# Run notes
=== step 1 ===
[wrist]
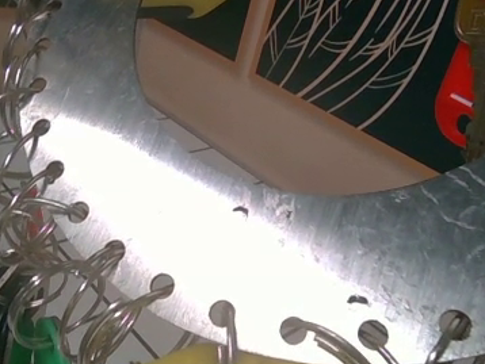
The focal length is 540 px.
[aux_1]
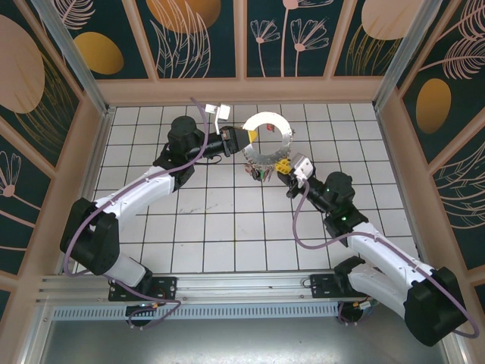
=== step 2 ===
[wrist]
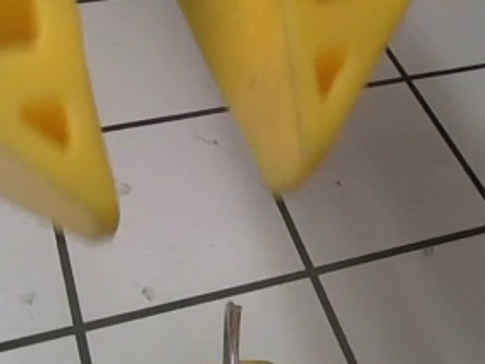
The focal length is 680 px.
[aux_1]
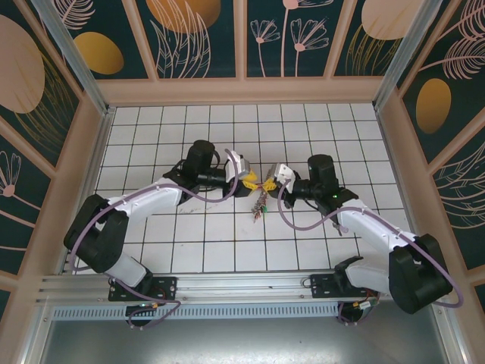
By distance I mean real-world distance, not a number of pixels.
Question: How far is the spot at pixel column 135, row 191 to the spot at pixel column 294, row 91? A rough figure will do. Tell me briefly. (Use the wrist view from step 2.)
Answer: Just about 23 centimeters.

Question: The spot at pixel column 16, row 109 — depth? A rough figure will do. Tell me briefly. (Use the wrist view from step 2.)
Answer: 7 centimeters or so.

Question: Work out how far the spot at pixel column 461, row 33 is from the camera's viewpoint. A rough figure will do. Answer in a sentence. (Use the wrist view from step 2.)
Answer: The depth is 41 centimeters.

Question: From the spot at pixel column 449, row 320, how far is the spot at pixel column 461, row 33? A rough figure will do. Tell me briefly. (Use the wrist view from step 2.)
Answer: Just about 20 centimeters.

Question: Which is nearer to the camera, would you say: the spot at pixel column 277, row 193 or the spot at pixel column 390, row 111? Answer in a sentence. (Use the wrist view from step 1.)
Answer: Pretty sure it's the spot at pixel column 277, row 193.

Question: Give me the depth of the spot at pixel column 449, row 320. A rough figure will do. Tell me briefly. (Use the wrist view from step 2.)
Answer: Estimated at 29 centimeters.

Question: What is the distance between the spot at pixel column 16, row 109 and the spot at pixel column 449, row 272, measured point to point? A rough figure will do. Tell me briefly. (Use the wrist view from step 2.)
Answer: 26 centimeters

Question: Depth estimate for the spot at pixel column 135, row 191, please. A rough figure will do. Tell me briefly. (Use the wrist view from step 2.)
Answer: About 31 centimeters from the camera.

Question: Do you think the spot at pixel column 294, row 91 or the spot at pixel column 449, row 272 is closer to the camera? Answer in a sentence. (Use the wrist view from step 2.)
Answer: The spot at pixel column 294, row 91 is closer to the camera.

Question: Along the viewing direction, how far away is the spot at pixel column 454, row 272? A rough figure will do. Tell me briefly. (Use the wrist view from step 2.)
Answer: Depth: 30 centimeters.

